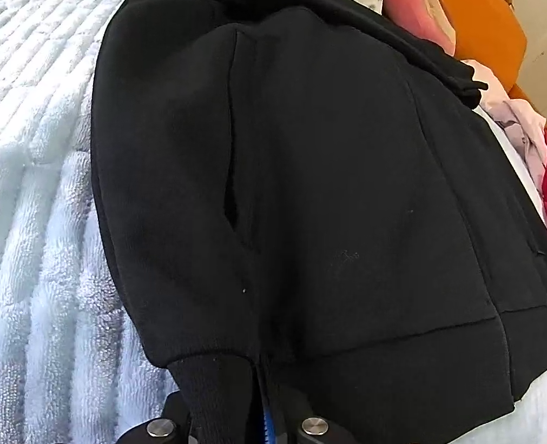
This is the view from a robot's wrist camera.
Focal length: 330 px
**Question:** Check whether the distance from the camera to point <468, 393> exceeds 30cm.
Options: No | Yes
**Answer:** No

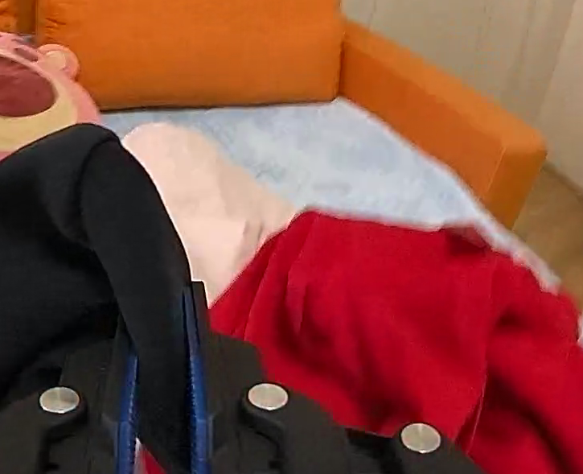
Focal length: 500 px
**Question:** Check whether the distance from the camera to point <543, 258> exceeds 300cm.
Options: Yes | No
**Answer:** No

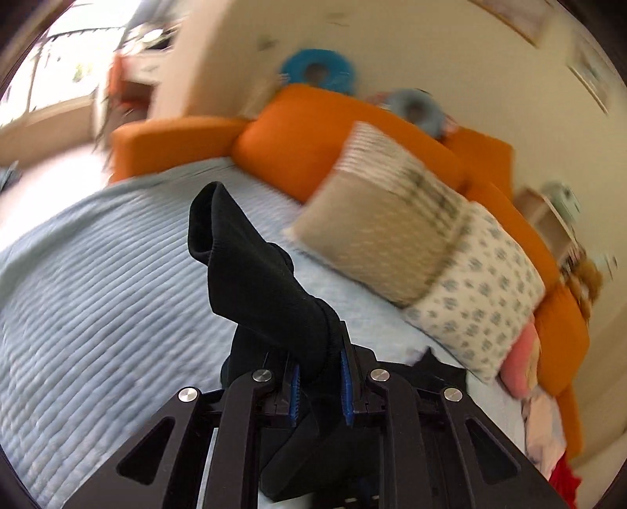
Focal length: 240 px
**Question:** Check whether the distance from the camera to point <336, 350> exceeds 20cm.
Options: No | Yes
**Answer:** No

